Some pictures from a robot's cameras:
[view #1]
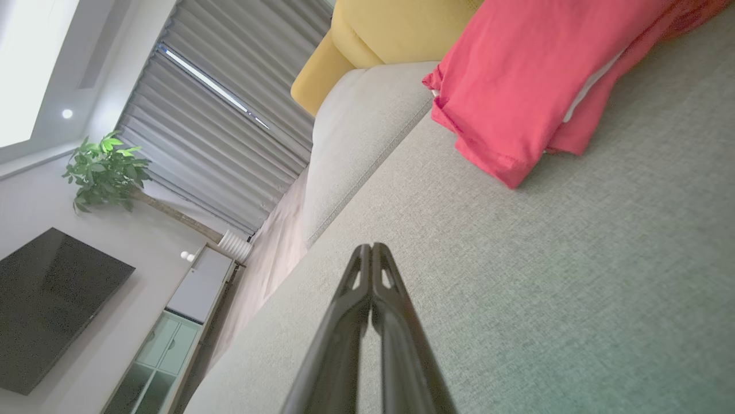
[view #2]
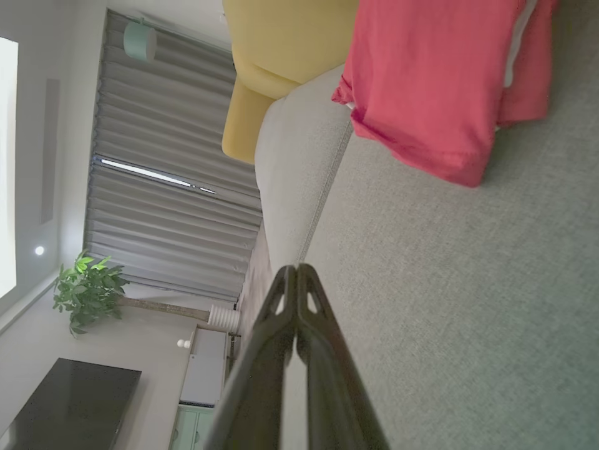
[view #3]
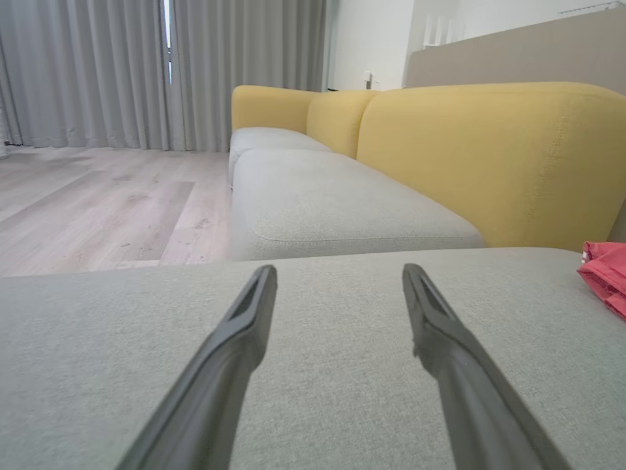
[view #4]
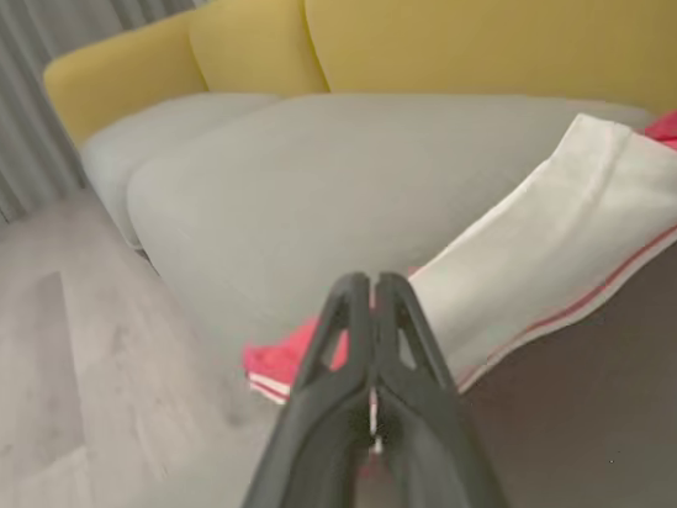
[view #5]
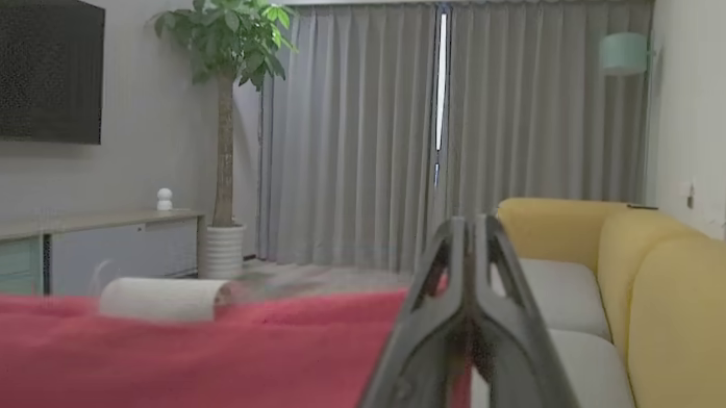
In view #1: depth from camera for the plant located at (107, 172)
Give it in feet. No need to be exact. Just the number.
9

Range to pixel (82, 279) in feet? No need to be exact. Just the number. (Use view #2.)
10

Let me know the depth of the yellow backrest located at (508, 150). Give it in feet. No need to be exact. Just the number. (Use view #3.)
2

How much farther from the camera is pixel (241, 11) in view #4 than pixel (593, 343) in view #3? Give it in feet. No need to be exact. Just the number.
5

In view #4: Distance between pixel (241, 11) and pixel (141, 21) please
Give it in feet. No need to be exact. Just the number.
5

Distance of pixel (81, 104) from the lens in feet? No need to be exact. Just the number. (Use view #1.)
9

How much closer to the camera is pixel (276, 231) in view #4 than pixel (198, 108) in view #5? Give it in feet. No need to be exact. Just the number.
10

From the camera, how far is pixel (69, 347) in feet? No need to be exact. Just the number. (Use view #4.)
5

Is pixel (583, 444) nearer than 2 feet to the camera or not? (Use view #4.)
Yes

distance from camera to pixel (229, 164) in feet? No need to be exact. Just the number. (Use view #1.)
12

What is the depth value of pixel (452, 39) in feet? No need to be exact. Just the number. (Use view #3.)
5

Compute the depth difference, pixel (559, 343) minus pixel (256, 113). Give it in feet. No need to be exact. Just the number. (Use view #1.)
-11

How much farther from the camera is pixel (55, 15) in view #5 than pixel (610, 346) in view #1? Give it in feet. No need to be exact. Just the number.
8

